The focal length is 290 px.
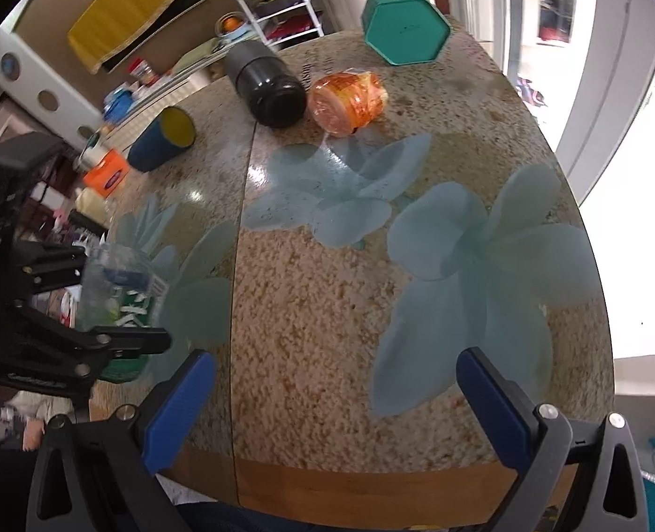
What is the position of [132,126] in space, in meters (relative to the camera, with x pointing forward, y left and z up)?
(1.790, 1.647, 1.160)

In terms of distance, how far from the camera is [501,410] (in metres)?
0.07

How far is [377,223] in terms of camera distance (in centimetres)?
23.8

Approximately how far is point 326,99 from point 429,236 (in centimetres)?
15.8

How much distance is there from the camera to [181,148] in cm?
36.9

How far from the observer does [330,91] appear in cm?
22.7

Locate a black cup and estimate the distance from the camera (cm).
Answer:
(265,85), 26.9 cm

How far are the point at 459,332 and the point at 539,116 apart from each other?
4.246 ft

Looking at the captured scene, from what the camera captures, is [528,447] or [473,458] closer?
[528,447]

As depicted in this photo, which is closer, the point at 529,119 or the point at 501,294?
the point at 501,294

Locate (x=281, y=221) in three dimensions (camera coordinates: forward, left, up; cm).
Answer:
(27.3, 4.4, 4.3)

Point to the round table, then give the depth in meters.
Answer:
(335,306), 0.227 meters

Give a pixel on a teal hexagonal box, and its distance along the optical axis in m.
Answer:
[403, 31], 0.249 m

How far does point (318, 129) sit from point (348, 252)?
0.16 meters

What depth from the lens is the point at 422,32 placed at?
0.24 m

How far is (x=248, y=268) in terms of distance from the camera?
0.27 meters

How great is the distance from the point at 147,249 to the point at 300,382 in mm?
285

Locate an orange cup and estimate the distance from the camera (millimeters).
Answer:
(347, 102), 229 millimeters

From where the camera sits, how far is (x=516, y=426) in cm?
6.0

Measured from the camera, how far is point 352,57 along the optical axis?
1.105ft

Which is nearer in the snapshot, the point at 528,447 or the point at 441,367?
the point at 528,447
